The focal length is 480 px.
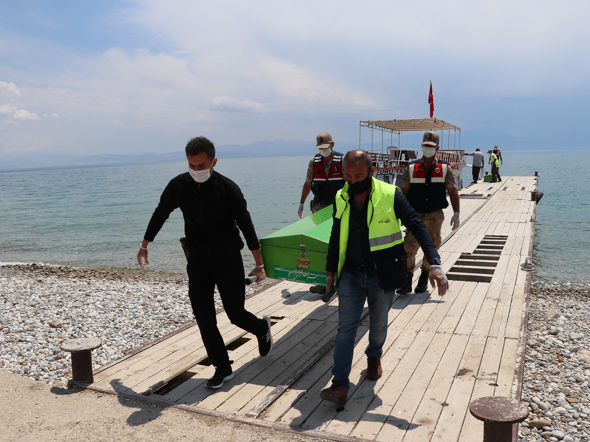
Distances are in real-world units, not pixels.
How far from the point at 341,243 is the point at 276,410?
127 cm

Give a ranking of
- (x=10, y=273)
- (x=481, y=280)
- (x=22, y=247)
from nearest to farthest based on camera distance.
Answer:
1. (x=481, y=280)
2. (x=10, y=273)
3. (x=22, y=247)

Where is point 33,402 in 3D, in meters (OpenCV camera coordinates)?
(-2.03, 1.41, 3.76)

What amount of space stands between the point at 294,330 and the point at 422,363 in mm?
1513

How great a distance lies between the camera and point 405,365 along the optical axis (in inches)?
159

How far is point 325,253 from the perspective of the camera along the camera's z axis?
4.35 meters

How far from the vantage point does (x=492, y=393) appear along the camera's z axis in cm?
348

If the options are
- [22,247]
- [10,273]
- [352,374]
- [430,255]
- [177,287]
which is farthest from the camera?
[22,247]

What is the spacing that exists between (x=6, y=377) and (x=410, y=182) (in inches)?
182

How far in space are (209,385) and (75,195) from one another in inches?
2089

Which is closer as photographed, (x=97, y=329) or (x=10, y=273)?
(x=97, y=329)

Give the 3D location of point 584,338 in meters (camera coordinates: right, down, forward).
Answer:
(3.99, 1.62, 6.50)

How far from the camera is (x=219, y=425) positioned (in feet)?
10.6

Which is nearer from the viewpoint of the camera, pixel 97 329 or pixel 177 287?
pixel 97 329

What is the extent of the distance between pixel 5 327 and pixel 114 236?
14536 mm

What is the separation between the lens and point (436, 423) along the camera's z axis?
3129mm

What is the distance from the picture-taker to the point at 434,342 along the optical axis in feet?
14.8

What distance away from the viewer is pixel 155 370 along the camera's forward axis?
420 centimetres

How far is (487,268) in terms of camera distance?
24.3ft

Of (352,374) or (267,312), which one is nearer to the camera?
(352,374)

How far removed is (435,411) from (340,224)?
1.45 m

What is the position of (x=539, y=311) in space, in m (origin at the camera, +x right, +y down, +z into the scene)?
(4.09, 1.52, 7.92)

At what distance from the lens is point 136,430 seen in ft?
10.7
